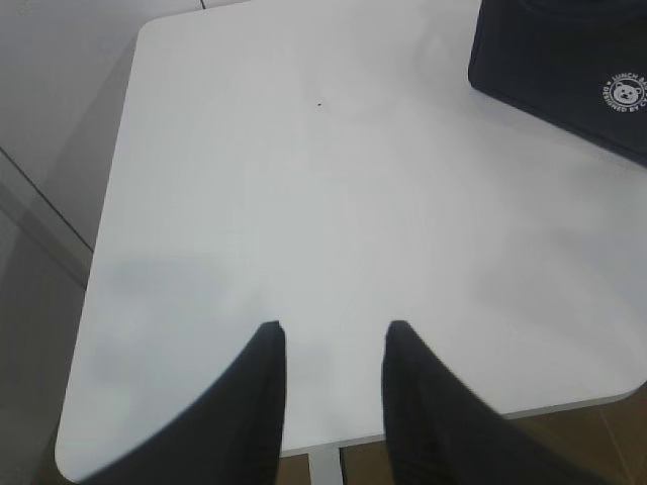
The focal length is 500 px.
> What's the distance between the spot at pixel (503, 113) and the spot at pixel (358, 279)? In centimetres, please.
Approximately 21.8 centimetres.
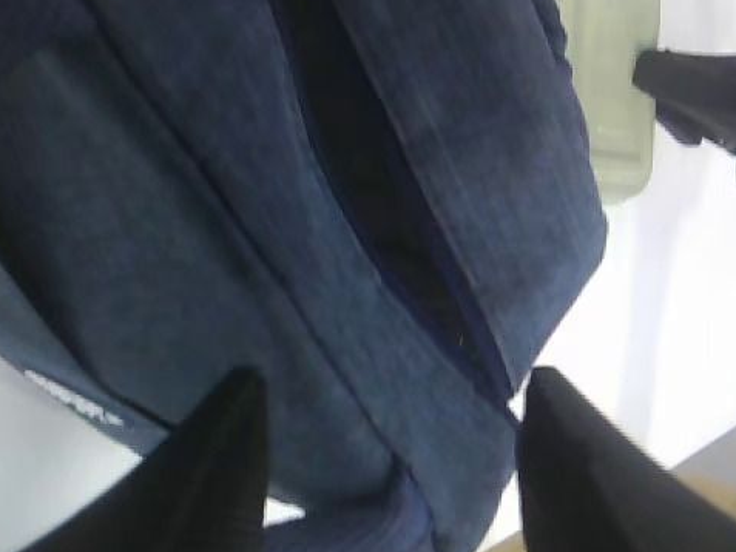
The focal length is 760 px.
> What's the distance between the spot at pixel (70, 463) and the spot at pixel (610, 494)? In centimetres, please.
Approximately 25.4 centimetres.
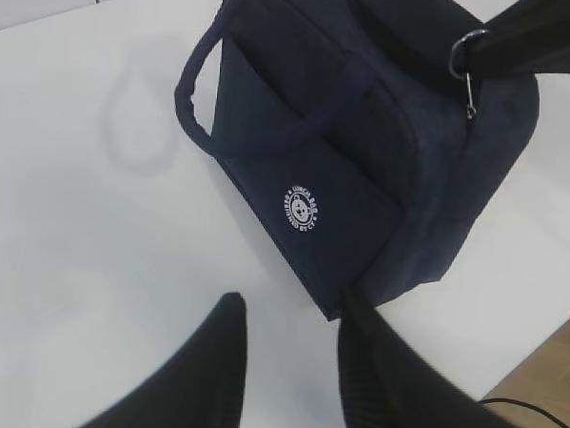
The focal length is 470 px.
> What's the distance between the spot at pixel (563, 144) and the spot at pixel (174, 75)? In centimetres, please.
Approximately 42.8 centimetres.
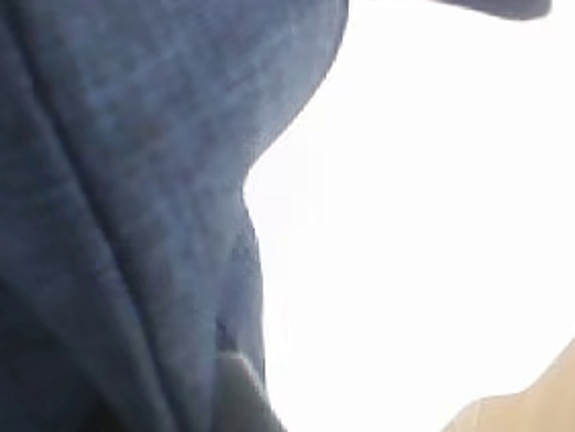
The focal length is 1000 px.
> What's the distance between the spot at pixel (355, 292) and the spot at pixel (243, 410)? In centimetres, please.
Approximately 36.6 centimetres.
